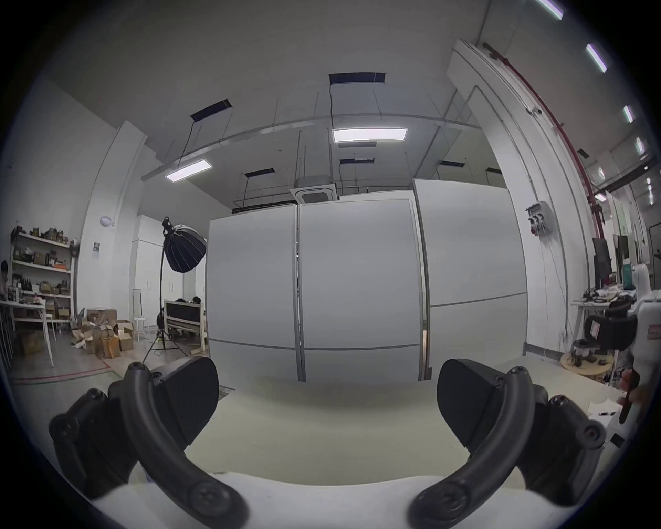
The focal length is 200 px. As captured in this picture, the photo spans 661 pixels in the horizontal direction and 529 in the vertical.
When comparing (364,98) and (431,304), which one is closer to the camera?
(431,304)

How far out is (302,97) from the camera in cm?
343.6

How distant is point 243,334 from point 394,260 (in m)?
1.429

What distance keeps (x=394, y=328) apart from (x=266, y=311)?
1044 millimetres

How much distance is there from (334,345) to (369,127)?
121.30 inches

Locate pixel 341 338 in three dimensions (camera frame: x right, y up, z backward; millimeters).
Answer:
(83, -572, -1459)

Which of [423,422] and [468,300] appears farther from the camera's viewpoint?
[468,300]

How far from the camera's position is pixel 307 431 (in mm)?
609

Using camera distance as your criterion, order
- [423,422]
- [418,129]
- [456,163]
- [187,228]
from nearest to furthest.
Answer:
[423,422]
[187,228]
[418,129]
[456,163]

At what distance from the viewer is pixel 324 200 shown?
4.830 meters

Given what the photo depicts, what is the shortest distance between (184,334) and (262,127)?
16.521 ft

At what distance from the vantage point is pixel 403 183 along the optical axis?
7.660 m

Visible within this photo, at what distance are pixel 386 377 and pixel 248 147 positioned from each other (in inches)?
263.21

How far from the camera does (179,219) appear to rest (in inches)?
222.49

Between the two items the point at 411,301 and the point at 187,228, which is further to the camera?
the point at 187,228

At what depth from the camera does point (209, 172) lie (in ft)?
19.496

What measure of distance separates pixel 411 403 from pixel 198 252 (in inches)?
135.34

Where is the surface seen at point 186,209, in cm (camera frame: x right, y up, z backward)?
(-554.0, 215.7, -601.1)

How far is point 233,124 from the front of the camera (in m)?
3.871

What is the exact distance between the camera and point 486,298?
133.2 centimetres

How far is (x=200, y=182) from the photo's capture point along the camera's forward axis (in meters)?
6.405

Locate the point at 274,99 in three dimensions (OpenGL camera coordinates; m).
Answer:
(-1.311, 3.889, -3.388)

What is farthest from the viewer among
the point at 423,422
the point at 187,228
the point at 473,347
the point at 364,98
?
the point at 364,98
